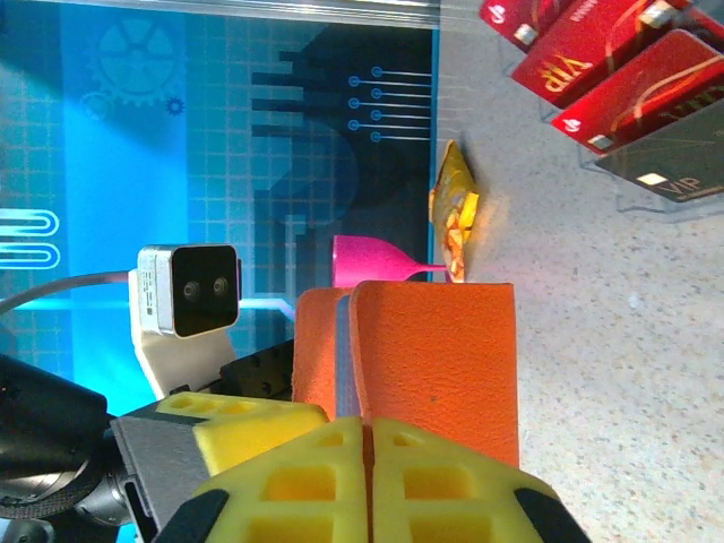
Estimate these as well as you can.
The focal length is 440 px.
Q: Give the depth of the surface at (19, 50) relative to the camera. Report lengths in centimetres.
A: Roughly 68.9 centimetres from the viewpoint.
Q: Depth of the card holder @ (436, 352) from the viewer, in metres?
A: It's 0.122 metres away.
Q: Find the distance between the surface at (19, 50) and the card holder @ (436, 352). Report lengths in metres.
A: Approximately 0.880 metres.
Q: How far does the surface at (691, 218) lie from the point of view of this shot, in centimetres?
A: I'd estimate 23.0 centimetres.
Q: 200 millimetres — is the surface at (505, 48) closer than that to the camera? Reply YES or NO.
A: NO
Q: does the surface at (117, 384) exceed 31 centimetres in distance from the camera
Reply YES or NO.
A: YES
